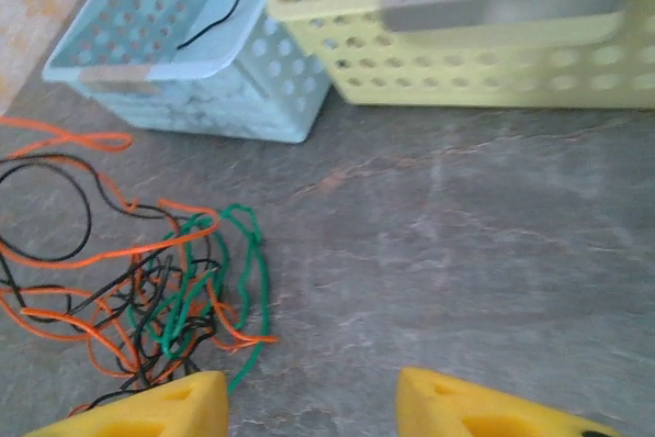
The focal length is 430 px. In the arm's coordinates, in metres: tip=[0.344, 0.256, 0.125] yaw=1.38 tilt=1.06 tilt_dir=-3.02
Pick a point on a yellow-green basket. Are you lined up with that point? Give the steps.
Yellow-green basket: at (587, 59)
Where the gripper would land, going straight down: (433, 427)
Offset right in the picture ≈ 0.089 m
Offset up in the picture ≈ 0.123 m
Picture right, in the arm's axes = (cos(yaw), sin(yaw)) = (cos(1.38), sin(1.38)) = (0.190, 0.982)
Picture up, in the arm's axes = (-sin(yaw), cos(yaw)) = (-0.982, 0.190)
Move = offset right · picture right + offset up · picture up = 0.089 · (0.190, 0.982) + 0.123 · (-0.982, 0.190) = (-0.104, 0.111) m
New position = tip + move = (0.344, 0.256) + (-0.104, 0.111) = (0.240, 0.367) m
Length of the move = √((-0.104)² + 0.111²) = 0.152 m
Lined up (within 0.02 m)? 0.152 ≥ 0.02, so no
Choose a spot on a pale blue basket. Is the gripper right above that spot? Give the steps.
Pale blue basket: at (244, 81)
Where the gripper would land, going straight down: (433, 427)
Offset right in the picture ≈ -0.055 m
Offset up in the picture ≈ 0.157 m
Picture right, in the arm's axes = (cos(yaw), sin(yaw)) = (cos(1.38), sin(1.38)) = (0.190, 0.982)
Picture up, in the arm's axes = (-sin(yaw), cos(yaw)) = (-0.982, 0.190)
Move = offset right · picture right + offset up · picture up = -0.055 · (0.190, 0.982) + 0.157 · (-0.982, 0.190) = (-0.165, -0.024) m
New position = tip + move = (0.344, 0.256) + (-0.165, -0.024) = (0.179, 0.232) m
Length of the move = √((-0.165)² + (-0.024)²) = 0.167 m
Lined up (within 0.02 m)? 0.167 ≥ 0.02, so no
